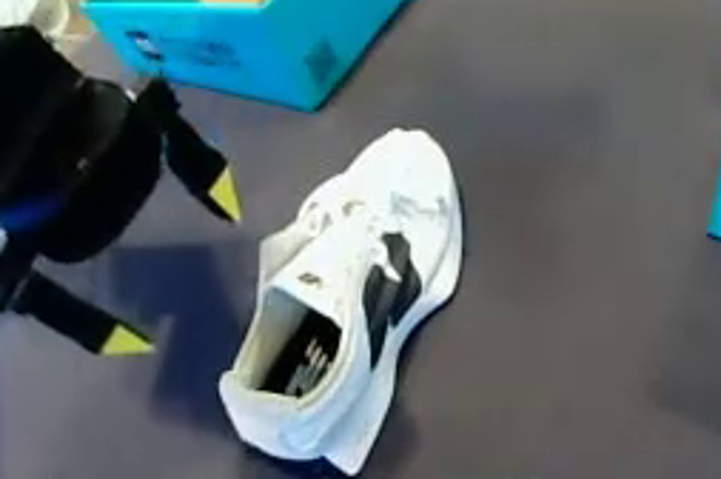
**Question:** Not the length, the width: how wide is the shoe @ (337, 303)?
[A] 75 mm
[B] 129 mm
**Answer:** B

